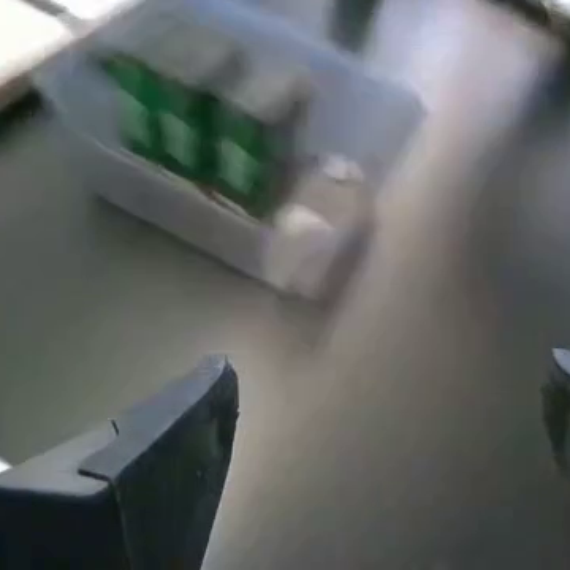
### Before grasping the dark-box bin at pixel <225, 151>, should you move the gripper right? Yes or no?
no

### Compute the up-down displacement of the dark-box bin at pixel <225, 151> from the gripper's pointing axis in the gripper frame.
1.1 inches up

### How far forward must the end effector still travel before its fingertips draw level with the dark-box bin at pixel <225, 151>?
8.9 inches

